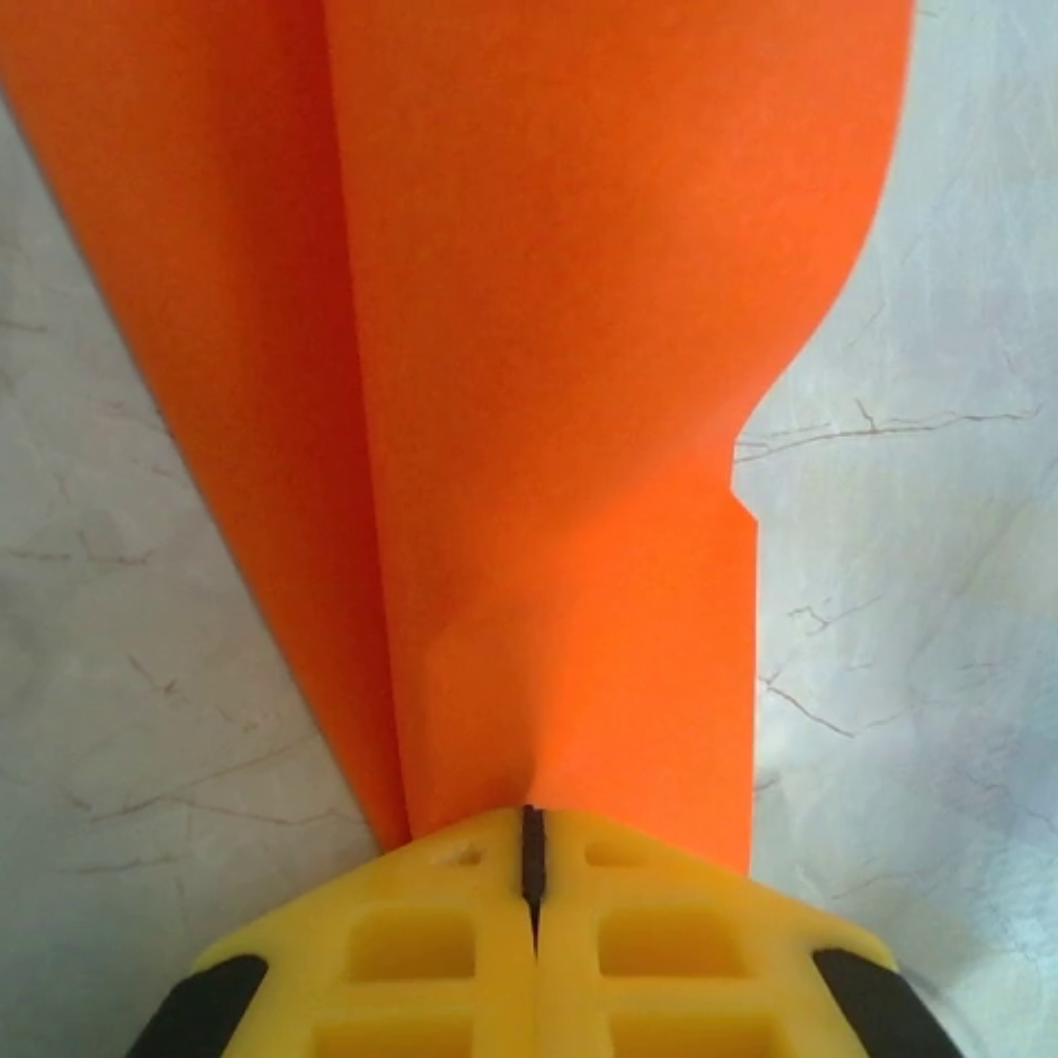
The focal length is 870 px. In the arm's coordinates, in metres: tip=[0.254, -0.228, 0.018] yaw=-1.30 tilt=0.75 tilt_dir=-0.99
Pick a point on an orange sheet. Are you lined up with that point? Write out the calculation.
Orange sheet: pixel (591, 208)
Going straight down, the gripper lands at: (515, 846)
Offset right in the image ~ 0.007 m
Offset up in the image ~ 0.067 m
Image right, in the arm's axes = (cos(yaw), sin(yaw)) = (cos(-1.30), sin(-1.30)) = (0.267, -0.964)
Image up, in the arm's axes = (-sin(yaw), cos(yaw)) = (0.964, 0.267)
Move = offset right * image right + offset up * image up = 0.007 * (0.267, -0.964) + 0.067 * (0.964, 0.267) = (0.066, 0.011) m
Goal = tip + move = (0.254, -0.228) + (0.066, 0.011) = (0.320, -0.217) m
Length of the move = sqrt(0.066**2 + 0.011**2) = 0.067 m
Lined up (within 0.02 m)? 0.067 >= 0.02, so no
